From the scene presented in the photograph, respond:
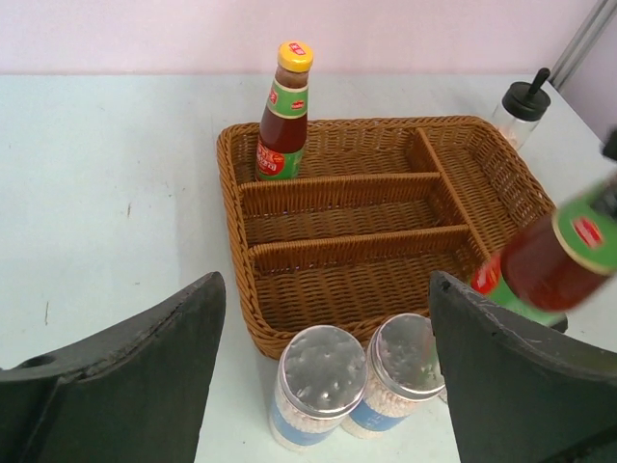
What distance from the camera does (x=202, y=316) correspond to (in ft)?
0.41

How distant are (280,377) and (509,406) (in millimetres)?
202

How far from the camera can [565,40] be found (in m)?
0.78

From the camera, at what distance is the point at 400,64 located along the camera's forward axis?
2.433 feet

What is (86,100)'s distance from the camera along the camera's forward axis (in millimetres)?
598

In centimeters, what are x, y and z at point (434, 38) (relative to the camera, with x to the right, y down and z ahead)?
(22.1, -33.9, 71.4)

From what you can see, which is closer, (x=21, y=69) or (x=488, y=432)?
(x=488, y=432)

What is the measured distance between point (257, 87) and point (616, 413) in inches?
26.73

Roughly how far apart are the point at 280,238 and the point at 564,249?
338 mm

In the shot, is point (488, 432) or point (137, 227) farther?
point (137, 227)

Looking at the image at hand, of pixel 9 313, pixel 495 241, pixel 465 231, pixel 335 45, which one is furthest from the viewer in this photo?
pixel 335 45

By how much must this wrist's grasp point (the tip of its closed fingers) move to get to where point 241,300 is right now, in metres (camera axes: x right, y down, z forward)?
(-0.067, 0.044, 0.229)

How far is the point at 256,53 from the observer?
667mm

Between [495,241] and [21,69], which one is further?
[21,69]

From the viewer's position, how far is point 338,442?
374 millimetres

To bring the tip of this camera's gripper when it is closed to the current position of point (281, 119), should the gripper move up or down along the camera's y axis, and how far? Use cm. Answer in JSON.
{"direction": "up", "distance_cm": 13.3}

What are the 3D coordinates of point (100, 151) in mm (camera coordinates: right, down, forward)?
(-266, -102, 545)

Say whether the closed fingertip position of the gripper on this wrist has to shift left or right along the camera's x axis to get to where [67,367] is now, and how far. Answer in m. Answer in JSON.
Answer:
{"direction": "left", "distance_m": 0.046}

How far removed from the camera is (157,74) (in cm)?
65.3

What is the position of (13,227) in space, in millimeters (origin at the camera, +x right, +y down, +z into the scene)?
(-319, -5, 464)

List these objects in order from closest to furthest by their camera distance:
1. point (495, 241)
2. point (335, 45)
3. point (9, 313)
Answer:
point (9, 313) < point (495, 241) < point (335, 45)

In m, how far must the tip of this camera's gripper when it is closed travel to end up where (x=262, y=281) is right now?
0.31

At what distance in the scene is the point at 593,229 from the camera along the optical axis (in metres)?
0.17

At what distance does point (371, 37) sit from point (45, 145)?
509 millimetres

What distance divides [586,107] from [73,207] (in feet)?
2.99

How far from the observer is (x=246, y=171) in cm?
54.0

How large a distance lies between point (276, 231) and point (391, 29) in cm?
42.5
